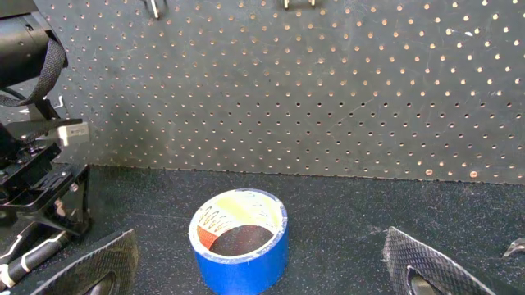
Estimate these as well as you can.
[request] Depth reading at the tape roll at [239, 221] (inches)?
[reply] I'd estimate 11.8 inches.
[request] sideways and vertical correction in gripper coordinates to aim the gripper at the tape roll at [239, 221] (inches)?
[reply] To center the tape roll at [239, 221] on the tool axis, the gripper moves 1.1 inches to the left and 5.5 inches down.
